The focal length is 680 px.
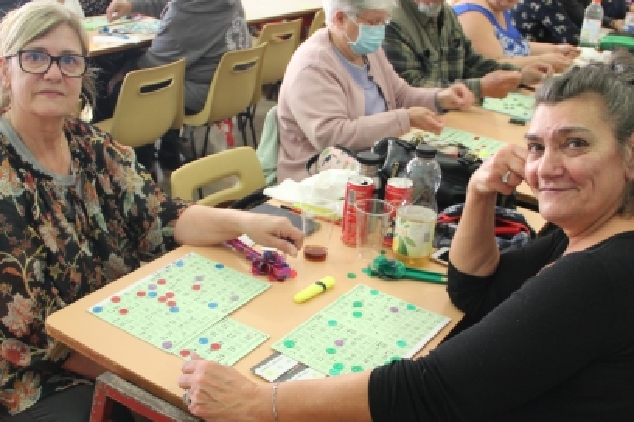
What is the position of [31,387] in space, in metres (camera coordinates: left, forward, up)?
(0.65, 1.52, -0.40)

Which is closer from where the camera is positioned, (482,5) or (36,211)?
(36,211)

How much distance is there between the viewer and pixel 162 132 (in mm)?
3515

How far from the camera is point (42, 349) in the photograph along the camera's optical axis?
152 centimetres

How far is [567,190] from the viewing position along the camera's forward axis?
4.13 ft

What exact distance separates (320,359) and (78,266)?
0.67m

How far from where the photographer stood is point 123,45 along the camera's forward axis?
148 inches

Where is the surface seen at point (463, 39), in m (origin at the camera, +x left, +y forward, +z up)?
(-0.78, 3.58, 0.91)

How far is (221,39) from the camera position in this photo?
12.9 ft

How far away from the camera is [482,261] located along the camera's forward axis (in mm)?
1532

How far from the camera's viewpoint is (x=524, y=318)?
1.12 m

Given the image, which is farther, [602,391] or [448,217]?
[448,217]

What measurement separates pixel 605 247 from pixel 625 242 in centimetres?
4

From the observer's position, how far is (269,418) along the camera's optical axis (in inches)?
47.1

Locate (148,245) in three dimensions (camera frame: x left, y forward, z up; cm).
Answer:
(46, 183, -10)

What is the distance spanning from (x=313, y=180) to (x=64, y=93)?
740mm

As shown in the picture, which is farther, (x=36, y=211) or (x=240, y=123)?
(x=240, y=123)

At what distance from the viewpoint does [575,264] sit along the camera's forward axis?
1129 millimetres

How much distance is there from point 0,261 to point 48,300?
0.47ft

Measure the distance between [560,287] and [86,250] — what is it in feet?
3.66

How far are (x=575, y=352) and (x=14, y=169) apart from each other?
48.7 inches

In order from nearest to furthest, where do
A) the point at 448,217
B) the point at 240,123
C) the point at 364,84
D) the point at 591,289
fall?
the point at 591,289 < the point at 448,217 < the point at 364,84 < the point at 240,123

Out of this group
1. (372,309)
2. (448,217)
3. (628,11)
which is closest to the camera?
(372,309)
